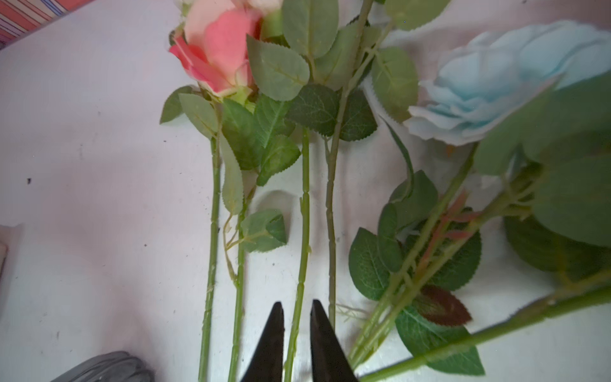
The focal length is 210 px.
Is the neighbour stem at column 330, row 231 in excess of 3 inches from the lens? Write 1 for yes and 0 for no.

1

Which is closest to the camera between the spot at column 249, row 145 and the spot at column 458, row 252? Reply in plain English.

The spot at column 458, row 252, by the look of it.

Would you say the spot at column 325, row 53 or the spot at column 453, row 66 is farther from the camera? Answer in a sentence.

The spot at column 325, row 53 is further.

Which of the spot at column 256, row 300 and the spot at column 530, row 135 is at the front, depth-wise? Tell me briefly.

Should be the spot at column 530, row 135.

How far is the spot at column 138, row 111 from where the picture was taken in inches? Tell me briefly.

Depth: 9.4 inches.

